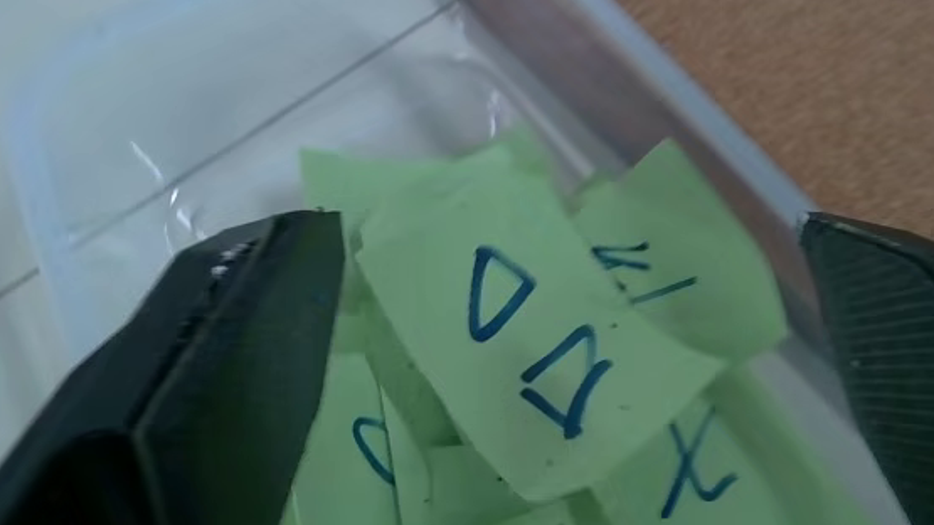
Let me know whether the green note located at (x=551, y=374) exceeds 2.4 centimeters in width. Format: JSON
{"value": true}
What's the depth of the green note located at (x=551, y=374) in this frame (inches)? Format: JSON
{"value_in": 5.8}
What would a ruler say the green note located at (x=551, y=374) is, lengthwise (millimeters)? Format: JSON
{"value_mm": 72}
